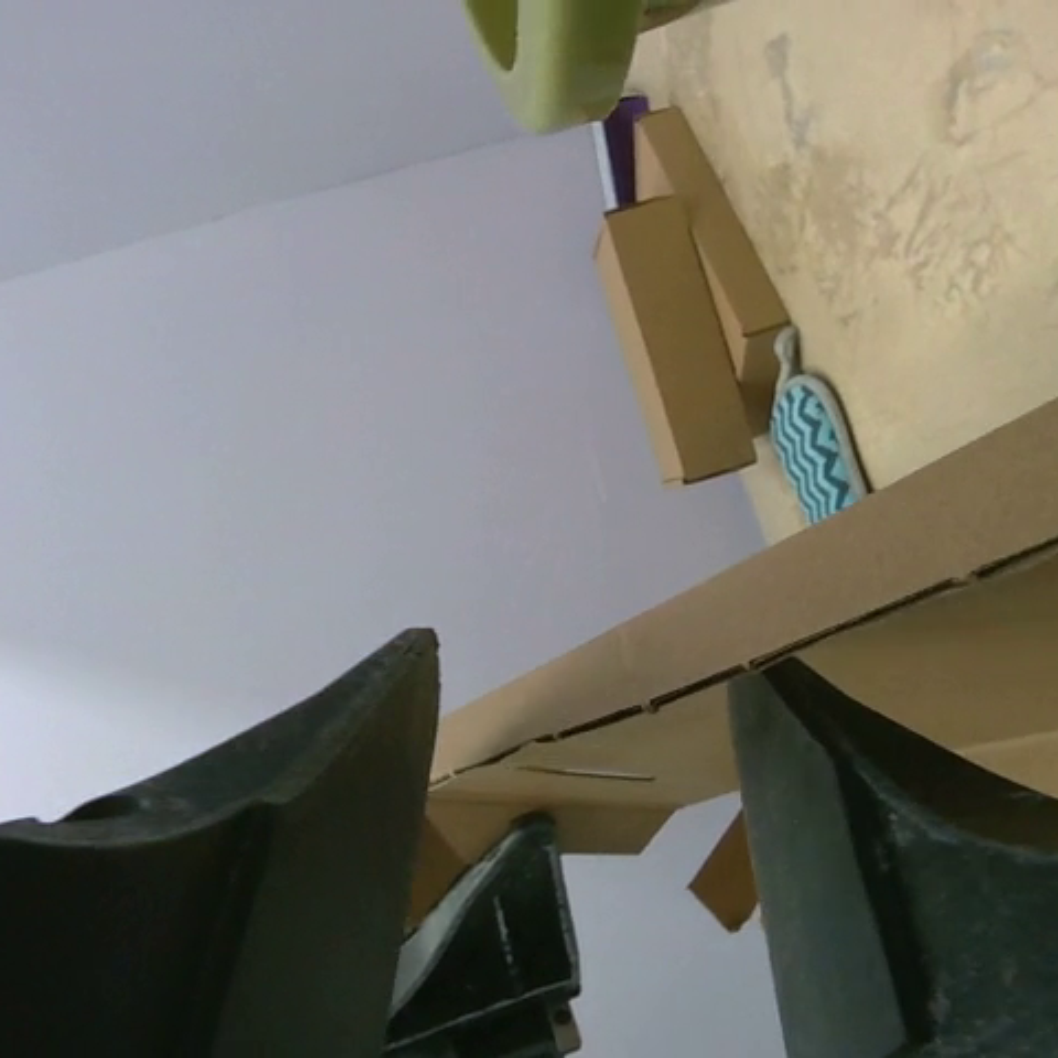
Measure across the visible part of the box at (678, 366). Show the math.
Real span ≈ 17.8 cm
Opposite edges: (630, 206), (712, 474)
Span in pixels = sqrt((712 - 630)^2 + (474 - 206)^2) = 280 px
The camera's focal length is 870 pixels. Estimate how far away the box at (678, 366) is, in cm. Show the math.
Depth = focal length * real span / span in pixels = 870 * 17.8 / 280 = 55.3 cm
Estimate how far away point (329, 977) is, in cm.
8.8
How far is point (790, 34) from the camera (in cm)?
40.5
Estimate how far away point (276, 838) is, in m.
0.074
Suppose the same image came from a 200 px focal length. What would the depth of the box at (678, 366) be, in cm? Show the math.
Depth = focal length * real span / span in pixels = 200 * 17.8 / 280 = 12.7 cm
